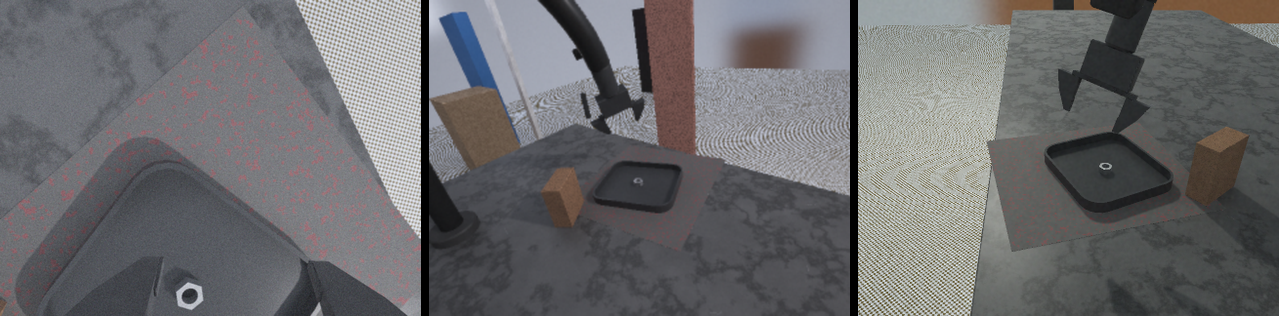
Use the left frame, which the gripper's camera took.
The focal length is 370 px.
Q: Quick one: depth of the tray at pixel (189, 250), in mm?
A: Around 287 millimeters.
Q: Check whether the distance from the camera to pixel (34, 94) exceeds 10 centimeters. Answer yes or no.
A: yes
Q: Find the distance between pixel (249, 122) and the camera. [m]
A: It's about 0.289 meters away.
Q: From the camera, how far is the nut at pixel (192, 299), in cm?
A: The nut at pixel (192, 299) sits about 28.7 centimeters away.
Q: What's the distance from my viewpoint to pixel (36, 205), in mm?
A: Pixel (36, 205) sits about 263 millimeters away.
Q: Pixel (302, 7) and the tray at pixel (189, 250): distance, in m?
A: My estimate is 0.942 meters.
